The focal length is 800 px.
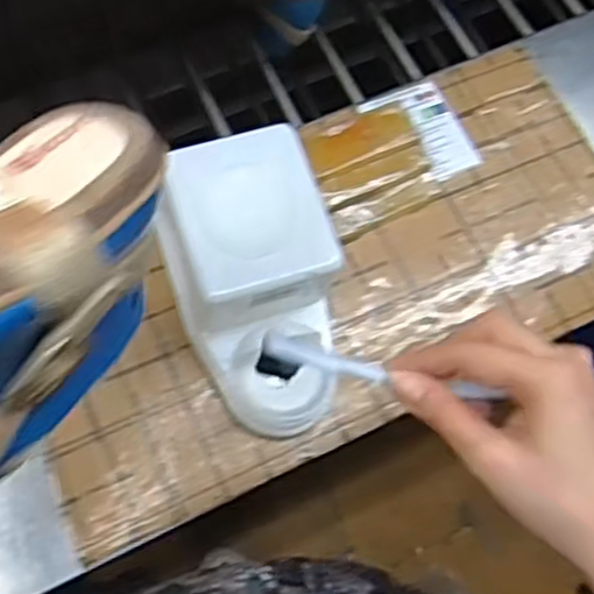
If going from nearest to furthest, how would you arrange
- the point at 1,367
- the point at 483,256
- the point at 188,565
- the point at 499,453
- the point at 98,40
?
1. the point at 1,367
2. the point at 499,453
3. the point at 483,256
4. the point at 98,40
5. the point at 188,565

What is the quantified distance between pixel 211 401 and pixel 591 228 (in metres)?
0.335

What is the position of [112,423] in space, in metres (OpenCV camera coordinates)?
(-0.131, 0.087, 0.569)

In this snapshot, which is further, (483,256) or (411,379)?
(483,256)

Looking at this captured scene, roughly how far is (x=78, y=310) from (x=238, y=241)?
261 mm

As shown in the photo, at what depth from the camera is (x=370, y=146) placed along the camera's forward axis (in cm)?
62.1

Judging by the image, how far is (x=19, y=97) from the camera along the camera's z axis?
94.3cm

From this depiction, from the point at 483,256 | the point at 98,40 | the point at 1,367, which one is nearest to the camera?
the point at 1,367

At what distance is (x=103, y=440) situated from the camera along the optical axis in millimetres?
566

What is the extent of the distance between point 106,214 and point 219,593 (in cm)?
26.8

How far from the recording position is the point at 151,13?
3.116 feet

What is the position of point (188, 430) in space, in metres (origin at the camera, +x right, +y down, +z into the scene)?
(-0.078, 0.092, 0.578)

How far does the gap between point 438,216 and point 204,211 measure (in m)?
0.221

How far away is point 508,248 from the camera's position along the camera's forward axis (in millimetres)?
655

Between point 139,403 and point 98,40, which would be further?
point 98,40

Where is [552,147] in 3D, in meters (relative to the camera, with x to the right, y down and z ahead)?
(0.215, -0.130, 0.703)

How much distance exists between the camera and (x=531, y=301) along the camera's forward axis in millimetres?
652

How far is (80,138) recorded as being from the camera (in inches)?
10.50

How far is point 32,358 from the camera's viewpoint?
9.80 inches

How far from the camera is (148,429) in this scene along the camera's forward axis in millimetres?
573

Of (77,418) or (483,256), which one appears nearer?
(77,418)

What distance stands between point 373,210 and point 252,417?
186mm

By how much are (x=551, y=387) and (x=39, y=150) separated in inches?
9.62
